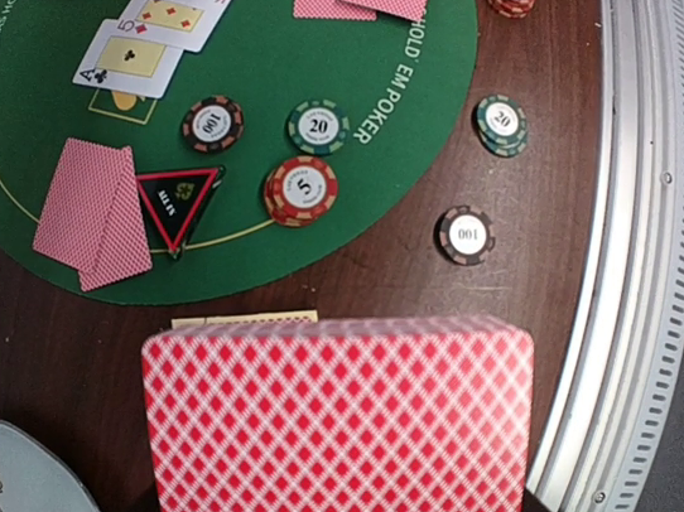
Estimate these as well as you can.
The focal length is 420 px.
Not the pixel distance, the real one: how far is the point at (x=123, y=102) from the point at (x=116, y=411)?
around 22.4 centimetres
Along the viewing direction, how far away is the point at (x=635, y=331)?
around 27.9 centimetres
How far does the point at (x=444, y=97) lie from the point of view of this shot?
around 28.7 centimetres
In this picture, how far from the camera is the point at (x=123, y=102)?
around 27.3 centimetres
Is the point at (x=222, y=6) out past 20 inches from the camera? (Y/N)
N
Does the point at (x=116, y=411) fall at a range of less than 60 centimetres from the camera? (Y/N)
Y
